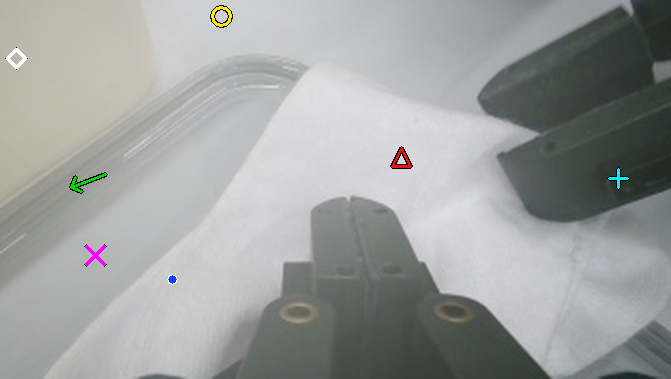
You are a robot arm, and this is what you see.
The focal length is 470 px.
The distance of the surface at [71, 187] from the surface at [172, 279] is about 6 centimeters.
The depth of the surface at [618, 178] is 11 centimeters.
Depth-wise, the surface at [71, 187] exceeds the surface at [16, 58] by 3 centimeters.
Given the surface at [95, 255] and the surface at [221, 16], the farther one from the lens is the surface at [221, 16].
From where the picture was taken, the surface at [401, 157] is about 11 centimeters away.
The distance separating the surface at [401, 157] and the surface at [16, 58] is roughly 9 centimeters.
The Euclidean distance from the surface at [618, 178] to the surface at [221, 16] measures 14 centimeters.
